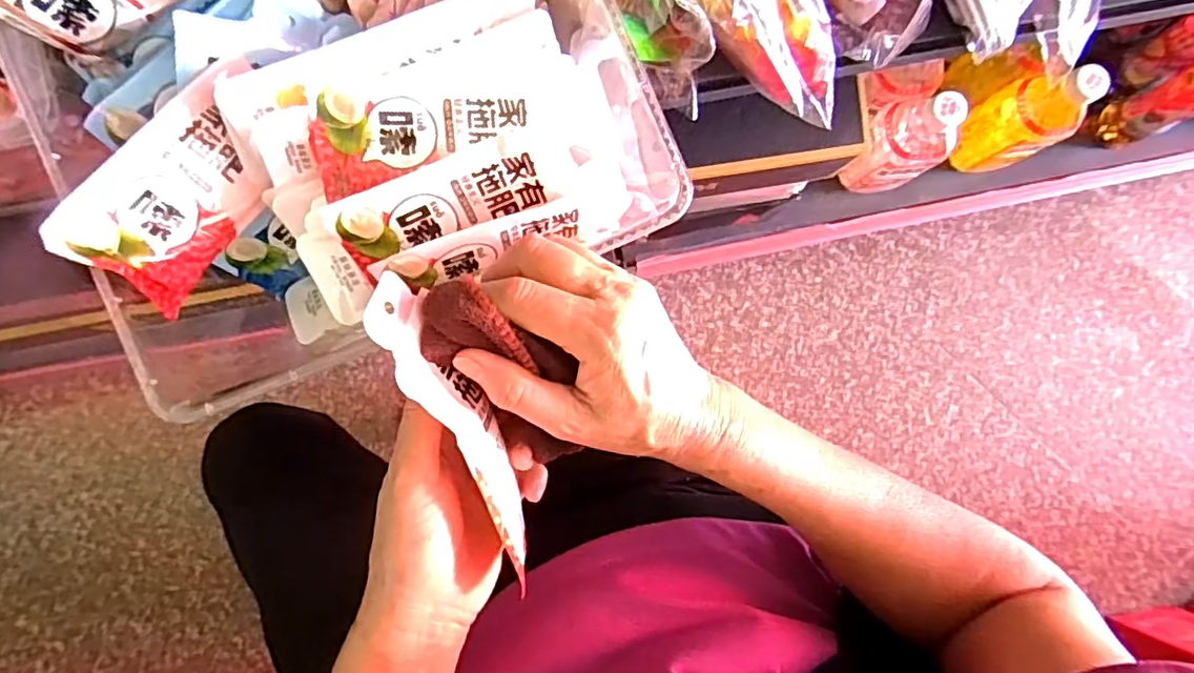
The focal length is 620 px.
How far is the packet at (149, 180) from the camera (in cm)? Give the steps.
Endpoints: (249, 58), (53, 254)
Real size ≈ 14.9 cm
Size in pixels = √((249 − 53)² + (254 − 58)²) = 277 px
Distance = focal length × real size / size in pixels = 620 × 14.9 / 277 = 33.4 cm
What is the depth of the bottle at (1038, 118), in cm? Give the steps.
Endpoints: (948, 158), (1110, 81)
Real size ≈ 22.1 cm
Size in pixels = √((1110 − 948)² + (158 − 81)²) = 179 px
Distance = focal length × real size / size in pixels = 620 × 22.1 / 179 = 76.5 cm
